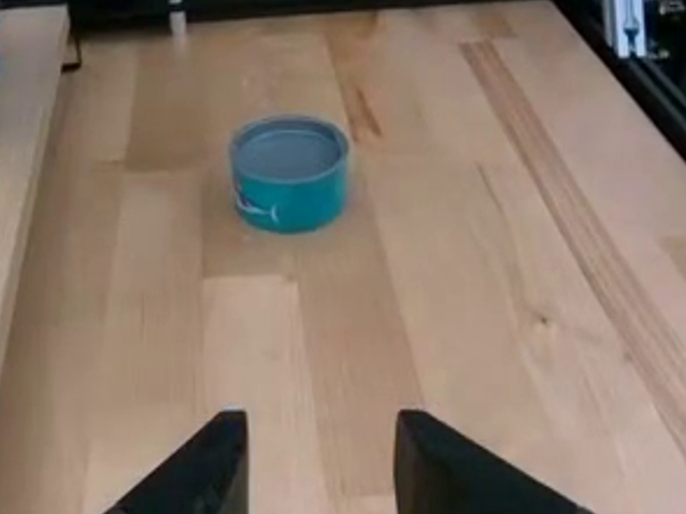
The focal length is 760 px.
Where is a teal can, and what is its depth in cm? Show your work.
Location: (291, 150)
Edges: (233, 175), (347, 175)
Apparent span = 347 - 233 = 114 px
Real span: about 6.0 cm
Depth = focal length * real span / apparent span = 760 * 6.0 / 114 = 40.0 cm
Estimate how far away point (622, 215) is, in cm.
40.8
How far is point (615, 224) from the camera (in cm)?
40.1
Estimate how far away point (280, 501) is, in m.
0.292
